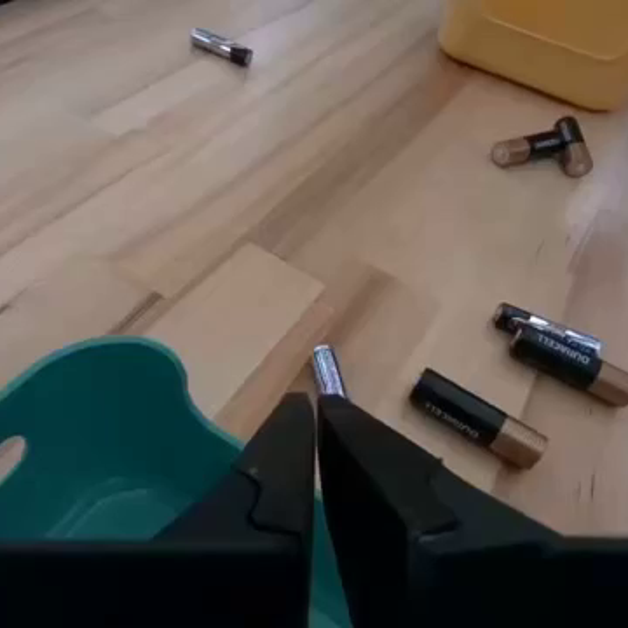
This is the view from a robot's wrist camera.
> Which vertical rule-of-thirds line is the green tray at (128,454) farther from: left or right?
right
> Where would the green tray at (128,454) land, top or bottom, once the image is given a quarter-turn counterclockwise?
bottom
